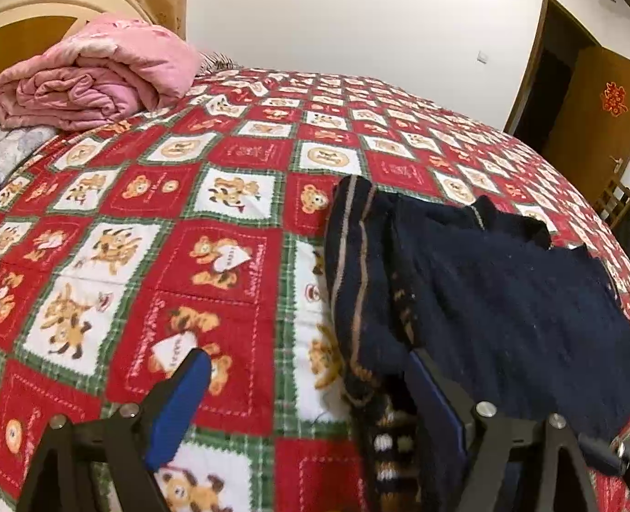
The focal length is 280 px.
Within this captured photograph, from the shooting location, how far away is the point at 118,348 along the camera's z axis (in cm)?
12.9

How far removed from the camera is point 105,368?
11.7 centimetres

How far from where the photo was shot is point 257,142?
34.6cm

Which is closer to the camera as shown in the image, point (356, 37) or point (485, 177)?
point (485, 177)

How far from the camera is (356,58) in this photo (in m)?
1.498

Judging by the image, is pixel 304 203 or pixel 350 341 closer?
pixel 350 341

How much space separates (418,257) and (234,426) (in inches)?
6.79

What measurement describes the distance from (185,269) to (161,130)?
286 mm

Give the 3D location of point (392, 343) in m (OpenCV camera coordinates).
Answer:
(0.041, 0.045, 0.137)

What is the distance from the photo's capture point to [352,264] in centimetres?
19.4

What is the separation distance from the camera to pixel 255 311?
17.2 centimetres

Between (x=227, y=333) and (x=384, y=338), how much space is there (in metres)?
0.090

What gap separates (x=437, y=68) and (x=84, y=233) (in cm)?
219.1

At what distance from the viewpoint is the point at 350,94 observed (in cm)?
72.6

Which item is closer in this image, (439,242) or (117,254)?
(117,254)

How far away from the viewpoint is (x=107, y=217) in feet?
0.697

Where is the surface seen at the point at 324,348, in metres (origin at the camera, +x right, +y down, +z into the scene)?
(0.006, 0.055, 0.161)

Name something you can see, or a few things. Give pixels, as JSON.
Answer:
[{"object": "red double-happiness sign", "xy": [613, 100]}]
